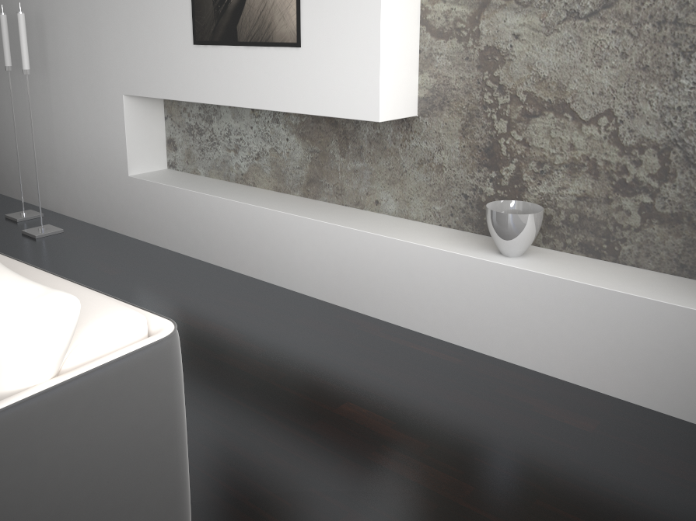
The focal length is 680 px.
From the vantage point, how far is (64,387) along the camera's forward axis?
120cm

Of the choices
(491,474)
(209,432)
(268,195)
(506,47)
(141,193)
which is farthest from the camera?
(141,193)

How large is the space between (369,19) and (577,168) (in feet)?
3.29

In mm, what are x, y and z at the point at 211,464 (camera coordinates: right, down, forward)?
(-400, 595, 2083)

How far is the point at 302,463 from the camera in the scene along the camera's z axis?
6.86ft

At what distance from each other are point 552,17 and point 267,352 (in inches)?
66.7

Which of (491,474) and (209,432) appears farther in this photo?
(209,432)

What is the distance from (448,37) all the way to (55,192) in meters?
3.10

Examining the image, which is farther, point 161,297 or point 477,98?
point 161,297

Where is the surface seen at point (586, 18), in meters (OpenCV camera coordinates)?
(0.87, -0.88, 2.42)

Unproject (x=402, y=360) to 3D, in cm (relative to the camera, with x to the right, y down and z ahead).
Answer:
(21, 38, 270)

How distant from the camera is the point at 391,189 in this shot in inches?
125

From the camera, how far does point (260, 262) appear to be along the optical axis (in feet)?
11.4

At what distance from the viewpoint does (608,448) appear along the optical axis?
218 cm

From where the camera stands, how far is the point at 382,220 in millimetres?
3143

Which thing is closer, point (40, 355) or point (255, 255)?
point (40, 355)

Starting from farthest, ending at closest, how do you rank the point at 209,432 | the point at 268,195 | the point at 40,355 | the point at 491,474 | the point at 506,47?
1. the point at 268,195
2. the point at 506,47
3. the point at 209,432
4. the point at 491,474
5. the point at 40,355

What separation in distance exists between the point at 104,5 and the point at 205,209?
1363 millimetres

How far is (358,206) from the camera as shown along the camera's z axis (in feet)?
10.9

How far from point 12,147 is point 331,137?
2.86m

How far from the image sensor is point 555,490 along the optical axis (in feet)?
6.54

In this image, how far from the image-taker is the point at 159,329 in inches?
55.3

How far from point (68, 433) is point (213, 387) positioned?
1291mm
